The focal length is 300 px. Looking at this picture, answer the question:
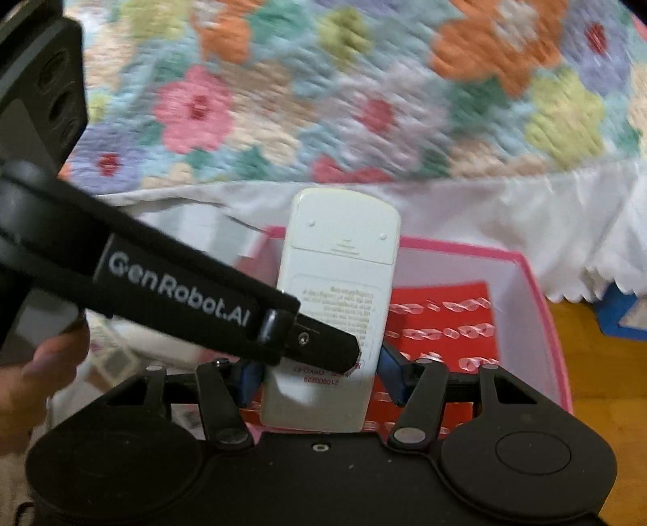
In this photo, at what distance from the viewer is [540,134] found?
0.232m

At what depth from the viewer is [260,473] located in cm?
4.7

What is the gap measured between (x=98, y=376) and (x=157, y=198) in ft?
1.021

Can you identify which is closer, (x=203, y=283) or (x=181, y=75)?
(x=203, y=283)

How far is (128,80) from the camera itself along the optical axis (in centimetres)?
33.5

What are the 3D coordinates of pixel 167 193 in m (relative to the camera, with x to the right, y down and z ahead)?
(-0.261, -0.149, 0.454)

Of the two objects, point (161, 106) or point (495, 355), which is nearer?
point (495, 355)

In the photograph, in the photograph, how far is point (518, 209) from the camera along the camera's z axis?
0.297 meters

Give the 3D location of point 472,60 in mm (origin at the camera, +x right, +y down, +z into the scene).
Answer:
(133, -191, 184)

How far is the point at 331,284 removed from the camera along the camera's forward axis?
124 millimetres

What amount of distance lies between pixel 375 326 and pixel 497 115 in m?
0.264

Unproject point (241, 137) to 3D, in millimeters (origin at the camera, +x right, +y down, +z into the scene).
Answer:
(-114, -207, 392)

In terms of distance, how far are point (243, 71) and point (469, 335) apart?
0.405 m

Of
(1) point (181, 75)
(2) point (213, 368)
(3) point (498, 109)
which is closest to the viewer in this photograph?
(2) point (213, 368)

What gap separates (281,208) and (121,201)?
0.316m

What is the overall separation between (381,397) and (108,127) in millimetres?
566

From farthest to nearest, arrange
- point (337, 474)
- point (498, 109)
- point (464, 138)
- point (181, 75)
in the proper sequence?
1. point (181, 75)
2. point (464, 138)
3. point (498, 109)
4. point (337, 474)

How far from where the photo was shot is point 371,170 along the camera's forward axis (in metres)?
0.337

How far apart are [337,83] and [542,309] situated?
0.304 metres

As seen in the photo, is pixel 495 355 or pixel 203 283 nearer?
pixel 203 283

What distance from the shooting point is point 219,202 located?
46.4cm

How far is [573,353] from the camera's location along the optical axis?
0.297 metres

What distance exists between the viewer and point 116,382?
296 millimetres
